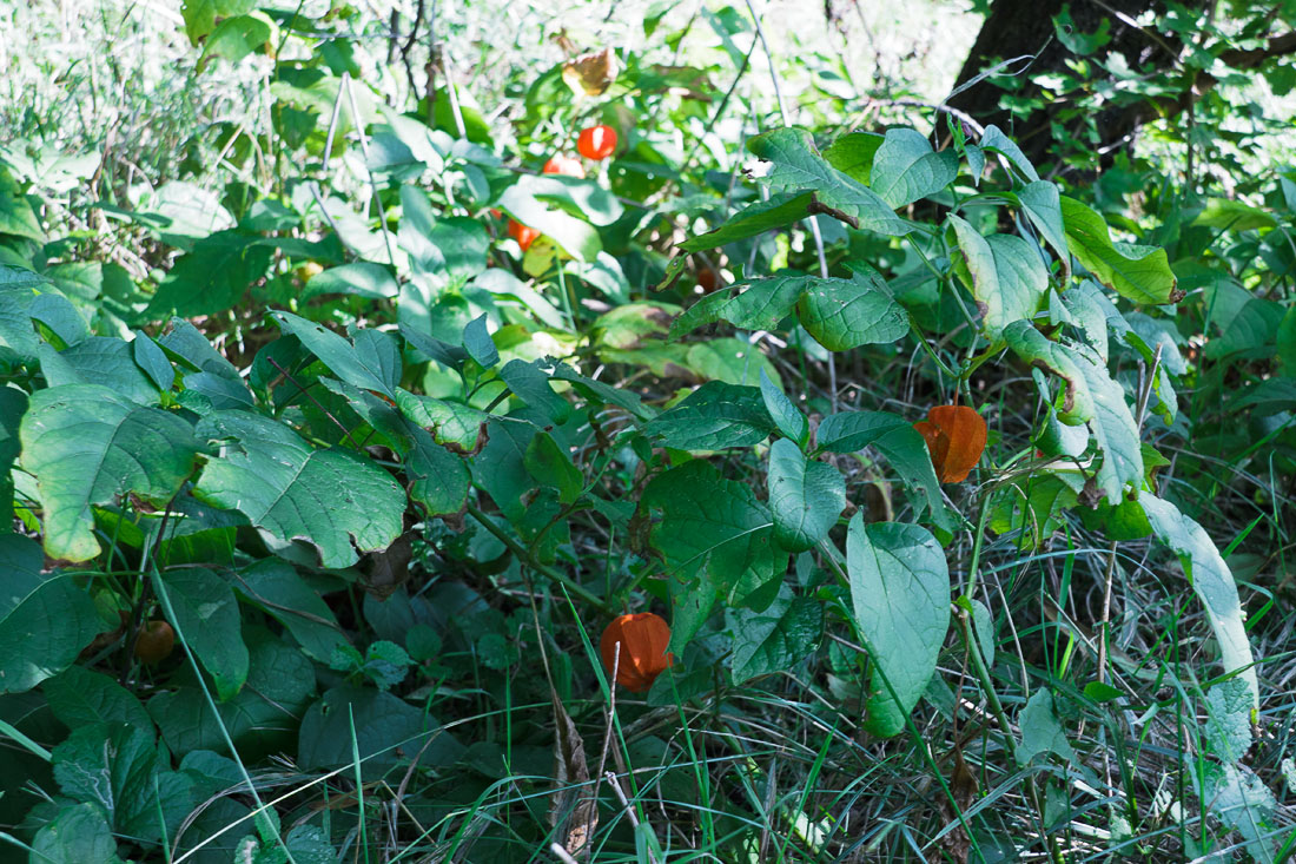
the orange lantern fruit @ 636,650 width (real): 48 mm
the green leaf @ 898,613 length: 107 mm
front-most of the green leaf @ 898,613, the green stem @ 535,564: the green leaf
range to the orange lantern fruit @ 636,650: 902 mm
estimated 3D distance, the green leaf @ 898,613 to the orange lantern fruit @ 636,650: 211 mm
